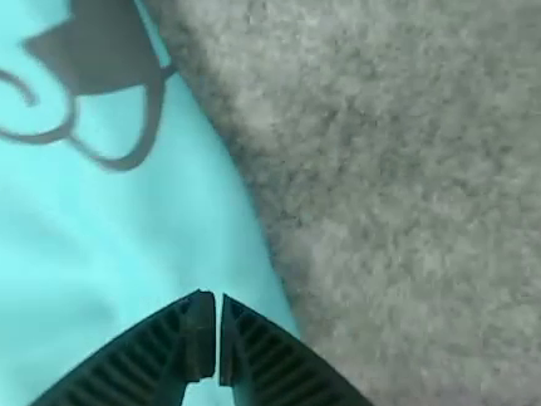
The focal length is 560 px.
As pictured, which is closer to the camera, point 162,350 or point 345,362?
point 162,350

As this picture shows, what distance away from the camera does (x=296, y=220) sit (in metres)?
0.15

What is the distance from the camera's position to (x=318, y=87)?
0.448 ft

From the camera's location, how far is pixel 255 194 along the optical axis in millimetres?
145

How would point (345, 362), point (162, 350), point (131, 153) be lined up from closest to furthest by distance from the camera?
point (162, 350) → point (131, 153) → point (345, 362)

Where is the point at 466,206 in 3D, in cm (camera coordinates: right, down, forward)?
(5.1, 0.1, 15.0)

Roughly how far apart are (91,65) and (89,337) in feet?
0.23

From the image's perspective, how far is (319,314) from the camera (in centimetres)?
15.7

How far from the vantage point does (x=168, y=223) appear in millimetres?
134

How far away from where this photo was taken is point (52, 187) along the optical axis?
0.432 ft

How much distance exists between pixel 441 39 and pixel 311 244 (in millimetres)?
59

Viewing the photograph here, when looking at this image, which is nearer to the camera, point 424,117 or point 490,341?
point 424,117

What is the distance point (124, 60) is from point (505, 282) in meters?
0.12

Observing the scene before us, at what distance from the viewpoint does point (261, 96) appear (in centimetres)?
13.6

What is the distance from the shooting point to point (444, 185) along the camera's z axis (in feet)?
0.48

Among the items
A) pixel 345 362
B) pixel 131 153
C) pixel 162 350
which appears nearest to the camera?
pixel 162 350

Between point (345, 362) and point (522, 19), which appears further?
point (345, 362)

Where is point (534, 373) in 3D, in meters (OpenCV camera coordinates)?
(0.077, 0.050, 0.167)

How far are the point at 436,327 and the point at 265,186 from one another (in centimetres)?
6.4

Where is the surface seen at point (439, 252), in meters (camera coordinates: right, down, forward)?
(0.045, 0.013, 0.153)

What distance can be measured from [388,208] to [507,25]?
5.1 cm

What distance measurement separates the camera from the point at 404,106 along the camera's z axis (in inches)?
5.50

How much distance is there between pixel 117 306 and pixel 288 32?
0.08 metres
